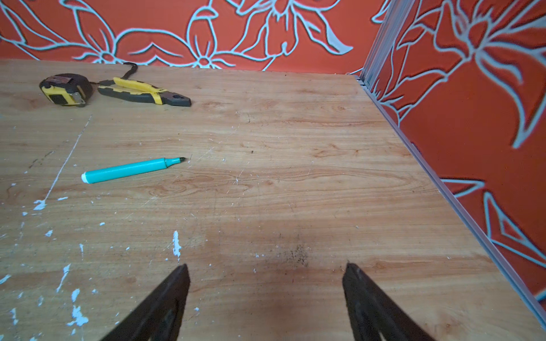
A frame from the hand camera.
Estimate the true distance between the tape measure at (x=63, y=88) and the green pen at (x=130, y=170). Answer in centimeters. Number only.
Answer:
22.1
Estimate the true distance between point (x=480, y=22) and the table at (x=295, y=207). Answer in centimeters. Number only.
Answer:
41.1
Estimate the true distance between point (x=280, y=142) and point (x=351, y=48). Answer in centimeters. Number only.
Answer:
37.4
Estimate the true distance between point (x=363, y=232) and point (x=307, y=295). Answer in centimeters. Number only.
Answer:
10.4
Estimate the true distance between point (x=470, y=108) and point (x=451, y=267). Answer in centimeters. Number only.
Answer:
26.1
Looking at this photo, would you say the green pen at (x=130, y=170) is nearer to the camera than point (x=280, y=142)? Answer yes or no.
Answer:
yes
